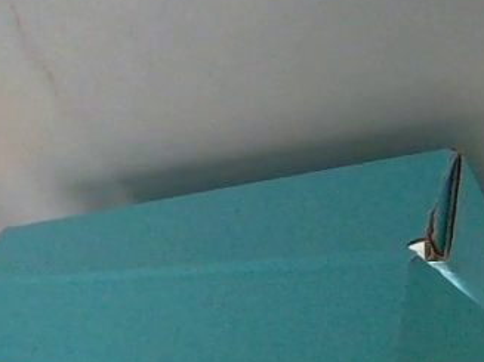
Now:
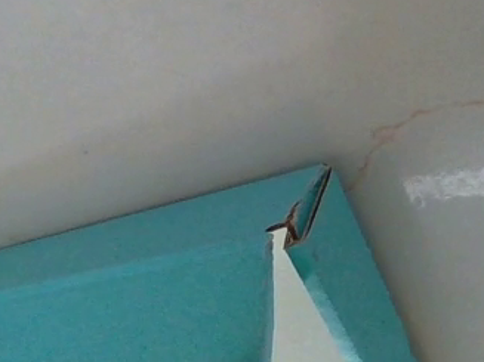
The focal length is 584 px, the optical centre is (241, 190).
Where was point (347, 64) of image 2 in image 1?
out of view
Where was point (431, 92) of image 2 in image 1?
out of view
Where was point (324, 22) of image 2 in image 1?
out of view
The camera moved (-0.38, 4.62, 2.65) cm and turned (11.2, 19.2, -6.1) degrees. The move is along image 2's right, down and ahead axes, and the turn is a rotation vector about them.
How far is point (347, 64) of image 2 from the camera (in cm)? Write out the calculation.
In image 1: out of view, so can't triangulate
Depth by eye ≈ 11.5 cm
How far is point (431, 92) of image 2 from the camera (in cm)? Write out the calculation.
In image 1: out of view, so can't triangulate
Depth by eye ≈ 11.3 cm
